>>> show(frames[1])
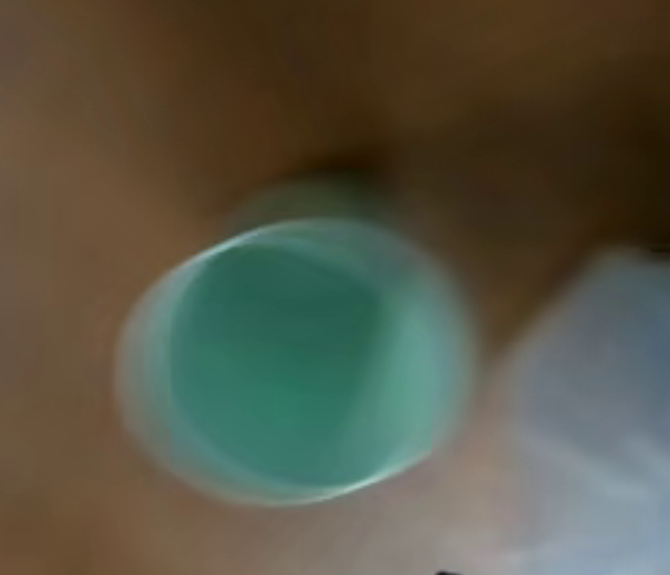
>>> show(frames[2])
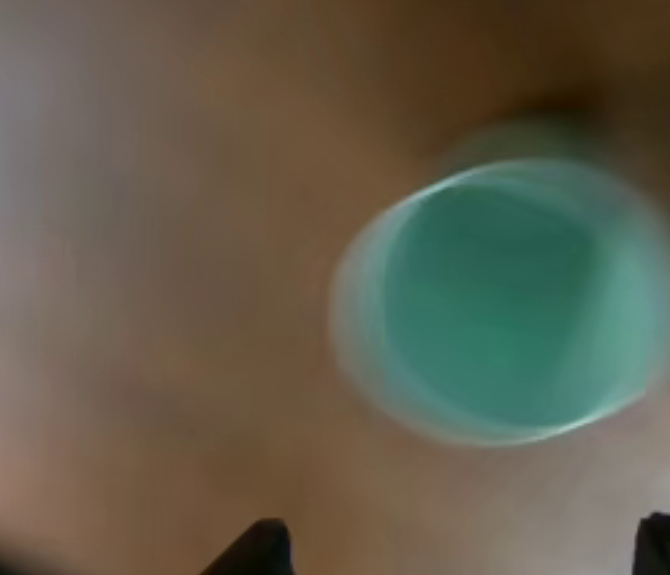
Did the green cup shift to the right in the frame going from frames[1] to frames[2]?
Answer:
Yes.
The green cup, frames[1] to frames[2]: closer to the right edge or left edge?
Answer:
Right edge.
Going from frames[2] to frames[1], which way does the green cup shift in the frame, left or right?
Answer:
Left.
